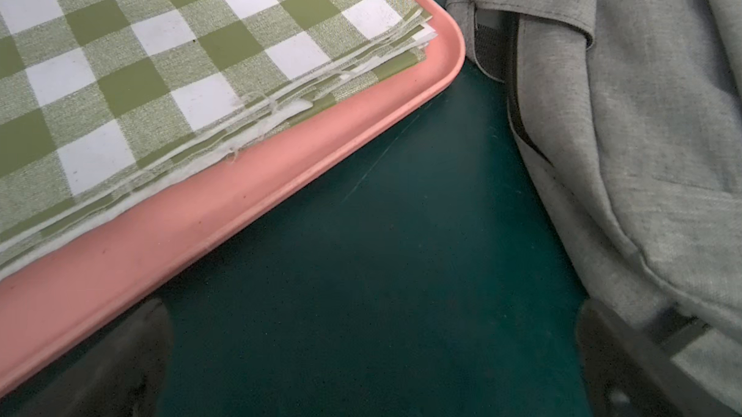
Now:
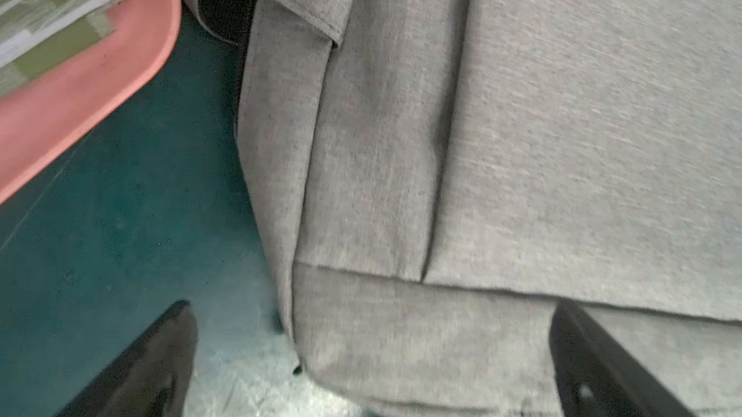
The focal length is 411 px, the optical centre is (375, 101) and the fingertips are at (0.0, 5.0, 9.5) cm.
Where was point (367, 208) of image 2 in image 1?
[665, 134]
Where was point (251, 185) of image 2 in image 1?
[541, 132]
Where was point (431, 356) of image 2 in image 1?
out of view
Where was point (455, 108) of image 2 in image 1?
[729, 52]
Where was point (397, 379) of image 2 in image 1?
out of view
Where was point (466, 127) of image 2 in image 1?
out of view
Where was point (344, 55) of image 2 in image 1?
[599, 47]
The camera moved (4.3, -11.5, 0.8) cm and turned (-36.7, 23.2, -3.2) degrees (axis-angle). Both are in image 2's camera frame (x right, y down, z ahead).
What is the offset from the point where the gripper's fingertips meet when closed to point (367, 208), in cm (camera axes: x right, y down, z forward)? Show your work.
Same point in image 1: (665, 134)
Lens distortion: small
With the camera's turn undone = (665, 134) rotated by (36.7, -23.2, 3.2) degrees = (487, -127)
Parallax in y = -127 − 208 = -335 px
Pixels from centre = -127 − 101 = -228 px
Depth = (focal length × move down − pixels from centre × move ahead) / parallax = (411 × (-11.5) − (-228) × 0.8) / (-335) = (-4726.5 − (-182.4)) / (-335) = -4544.1 / (-335) = 13.6 cm
Right of the camera ≈ -0.3 cm
Down from the camera ≈ 3.3 cm
From the fingertips = (right, down, depth) − fingertips = (-0.3, 3.3, 13.6) − (0.0, 5.0, 9.5) = (-0.3, -1.7, 4.1) cm
Would closing now pinch that exact spot? no
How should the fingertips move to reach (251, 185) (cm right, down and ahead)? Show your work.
Same point in image 1: (541, 132)
Lens distortion: small
With the camera's turn undone = (541, 132) rotated by (36.7, -23.2, 3.2) degrees = (379, -148)
Parallax in y = -148 − 185 = -333 px
Pixels from centre = -148 − 101 = -249 px
Depth = (focal length × move down − pixels from centre × move ahead) / parallax = (411 × (-11.5) − (-249) × 0.8) / (-333) = (-4726.5 − (-199.2)) / (-333) = -4527.3 / (-333) = 13.6 cm
Right of the camera ≈ -4.1 cm
Down from the camera ≈ 2.6 cm
From the fingertips = (right, down, depth) − fingertips = (-4.1, 2.6, 13.6) − (0.0, 5.0, 9.5) = (-4.1, -2.4, 4.1) cm
Would closing now pinch that exact spot? no
